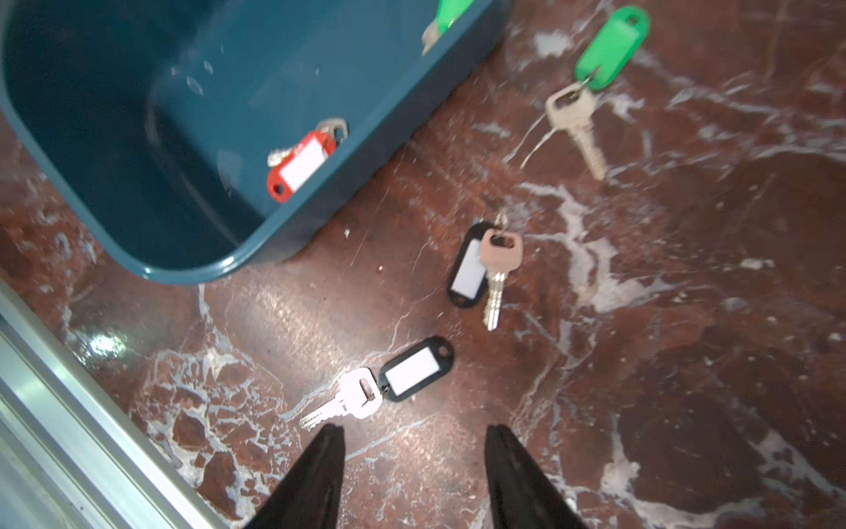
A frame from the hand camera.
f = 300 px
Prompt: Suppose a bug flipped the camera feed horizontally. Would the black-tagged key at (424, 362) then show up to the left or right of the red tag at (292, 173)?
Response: Left.

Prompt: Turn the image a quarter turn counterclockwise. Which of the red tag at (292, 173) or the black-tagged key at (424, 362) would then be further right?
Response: The black-tagged key.

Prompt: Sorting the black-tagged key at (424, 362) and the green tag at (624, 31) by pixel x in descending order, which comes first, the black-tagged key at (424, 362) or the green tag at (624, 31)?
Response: The green tag.

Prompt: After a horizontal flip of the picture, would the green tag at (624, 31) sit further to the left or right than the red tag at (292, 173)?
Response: Left.

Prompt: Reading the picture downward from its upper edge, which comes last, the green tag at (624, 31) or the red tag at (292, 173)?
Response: The red tag.

